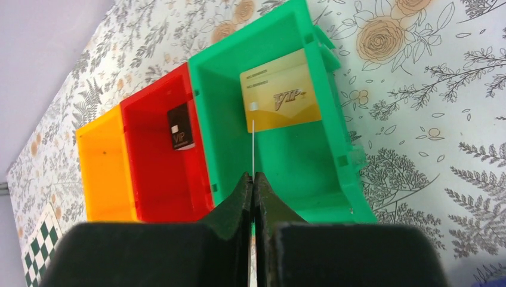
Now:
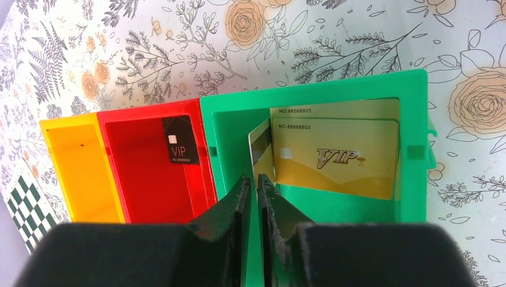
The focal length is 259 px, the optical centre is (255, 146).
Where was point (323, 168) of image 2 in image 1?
[279, 109]
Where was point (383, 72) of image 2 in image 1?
hidden
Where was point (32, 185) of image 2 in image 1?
[53, 228]
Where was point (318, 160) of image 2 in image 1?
[275, 104]
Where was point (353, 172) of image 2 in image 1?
[301, 104]
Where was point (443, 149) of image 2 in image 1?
[362, 79]
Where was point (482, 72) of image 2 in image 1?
[369, 22]
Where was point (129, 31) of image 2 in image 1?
[148, 67]
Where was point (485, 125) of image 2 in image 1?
[382, 54]
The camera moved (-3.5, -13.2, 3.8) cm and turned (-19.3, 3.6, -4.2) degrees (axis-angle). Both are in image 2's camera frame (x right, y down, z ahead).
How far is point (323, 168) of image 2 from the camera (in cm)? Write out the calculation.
Match in image 1: (279, 109)
Lens distortion: small
Corrected for the turn = (279, 109) rotated by (19.3, -3.6, 4.2) degrees = (271, 14)
Disparity in y = 14 - 168 = -154 px
Pixels from centre = 14 - 146 = -132 px
Depth = (focal length × move down - pixels from centre × move ahead) / disparity = (259 × (-13.2) - (-132) × 3.8) / (-154) = (-3418.8 - (-501.6)) / (-154) = -2917.2 / (-154) = 18.9 cm
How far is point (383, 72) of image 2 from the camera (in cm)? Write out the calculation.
Match in image 1: hidden, so can't triangulate
Depth by eye ≈ 17.8 cm
